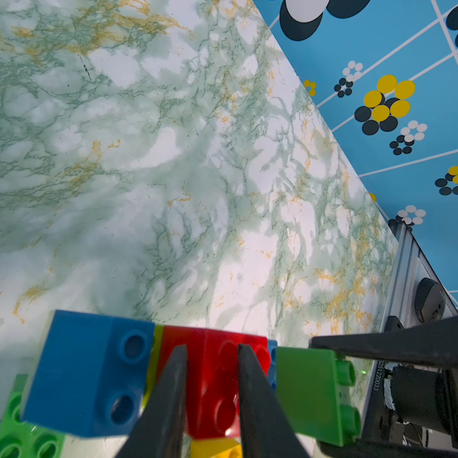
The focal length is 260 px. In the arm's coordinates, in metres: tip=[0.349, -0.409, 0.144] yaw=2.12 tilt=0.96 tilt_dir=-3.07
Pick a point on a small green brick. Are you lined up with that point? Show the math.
Small green brick: pixel (23, 439)
Where the gripper would land if lowered vertically: (206, 360)
Offset right in the image: about -0.050 m
Offset up in the image: about -0.039 m
Image right, in the arm's axes = (cos(yaw), sin(yaw)) = (cos(2.12), sin(2.12)) = (-0.522, 0.853)
Image up, in the arm's axes = (-sin(yaw), cos(yaw)) = (-0.853, -0.522)
Move = offset right * image right + offset up * image up = -0.050 * (-0.522, 0.853) + (-0.039) * (-0.853, -0.522) = (0.059, -0.022) m
Goal = tip + move = (0.349, -0.409) + (0.059, -0.022) = (0.408, -0.431) m
Distance to move = sqrt(0.059^2 + (-0.022)^2) = 0.063 m
Lined up (within 0.02 m)? 0.063 >= 0.02, so no
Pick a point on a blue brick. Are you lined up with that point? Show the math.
Blue brick: pixel (84, 392)
Where the gripper would land if lowered vertically: (206, 360)
Offset right in the image: about -0.040 m
Offset up in the image: about -0.006 m
Image right, in the arm's axes = (cos(yaw), sin(yaw)) = (cos(2.12), sin(2.12)) = (-0.522, 0.853)
Image up, in the arm's axes = (-sin(yaw), cos(yaw)) = (-0.853, -0.522)
Move = offset right * image right + offset up * image up = -0.040 * (-0.522, 0.853) + (-0.006) * (-0.853, -0.522) = (0.026, -0.031) m
Goal = tip + move = (0.349, -0.409) + (0.026, -0.031) = (0.375, -0.440) m
Distance to move = sqrt(0.026^2 + (-0.031)^2) = 0.040 m
Lined up (within 0.02 m)? 0.040 >= 0.02, so no
